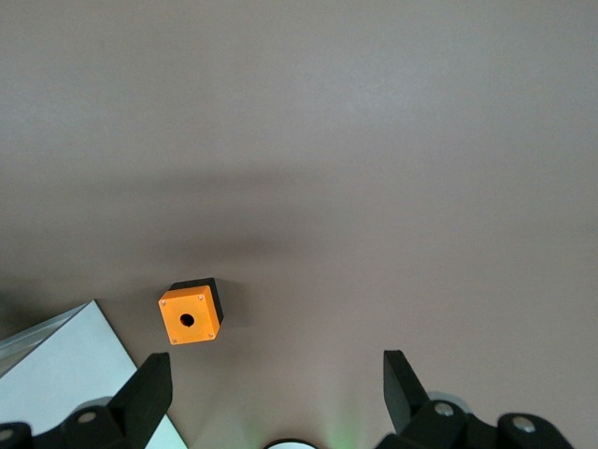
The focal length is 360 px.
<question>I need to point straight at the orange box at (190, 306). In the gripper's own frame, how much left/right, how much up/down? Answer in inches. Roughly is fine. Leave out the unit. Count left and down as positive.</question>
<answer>[+6, +4]</answer>
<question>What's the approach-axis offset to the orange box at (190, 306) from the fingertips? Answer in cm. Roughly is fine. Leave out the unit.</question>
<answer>37</answer>
